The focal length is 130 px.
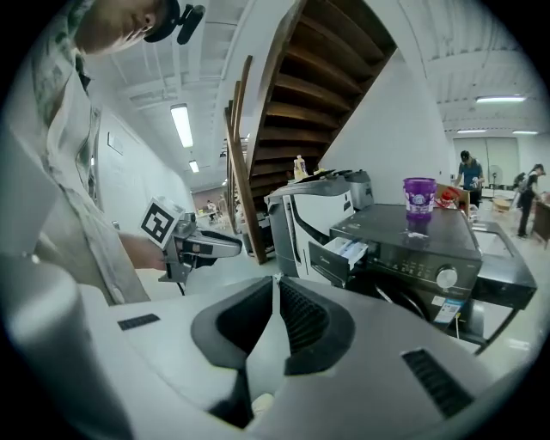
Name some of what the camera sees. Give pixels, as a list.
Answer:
- drawer [341,253]
- wooden staircase [296,78]
- purple cup [420,200]

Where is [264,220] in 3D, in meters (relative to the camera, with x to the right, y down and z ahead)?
(-0.213, 0.045, 2.210)

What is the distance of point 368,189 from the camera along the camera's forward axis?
1330mm

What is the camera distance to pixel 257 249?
196.3cm

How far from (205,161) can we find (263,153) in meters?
3.060

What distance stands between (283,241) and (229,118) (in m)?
1.859

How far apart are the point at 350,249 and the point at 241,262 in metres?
2.019

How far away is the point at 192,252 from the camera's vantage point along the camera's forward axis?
213 mm

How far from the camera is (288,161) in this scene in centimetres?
204.2

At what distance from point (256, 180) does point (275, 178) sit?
0.355m

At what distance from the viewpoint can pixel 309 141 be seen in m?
1.691

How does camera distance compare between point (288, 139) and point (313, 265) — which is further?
point (288, 139)

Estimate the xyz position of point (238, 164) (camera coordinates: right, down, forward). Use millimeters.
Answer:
(-536, -749, 1703)

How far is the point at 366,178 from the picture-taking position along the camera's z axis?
1324 millimetres

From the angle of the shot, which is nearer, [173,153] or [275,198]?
[275,198]

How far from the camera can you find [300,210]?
942 mm

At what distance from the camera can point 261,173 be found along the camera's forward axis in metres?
1.838

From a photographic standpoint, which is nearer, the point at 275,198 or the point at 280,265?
the point at 275,198
